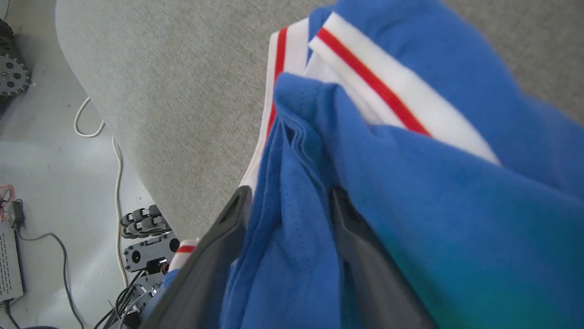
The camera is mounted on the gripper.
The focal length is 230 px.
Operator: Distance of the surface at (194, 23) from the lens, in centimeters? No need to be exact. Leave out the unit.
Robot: 15
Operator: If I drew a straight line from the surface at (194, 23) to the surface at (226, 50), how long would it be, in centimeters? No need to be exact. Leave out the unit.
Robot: 4
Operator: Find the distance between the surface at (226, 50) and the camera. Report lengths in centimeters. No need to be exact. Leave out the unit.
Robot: 14
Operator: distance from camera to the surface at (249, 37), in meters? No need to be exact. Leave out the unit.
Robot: 0.13
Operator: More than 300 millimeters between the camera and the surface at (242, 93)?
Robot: Nope.
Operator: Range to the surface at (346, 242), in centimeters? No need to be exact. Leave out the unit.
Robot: 8
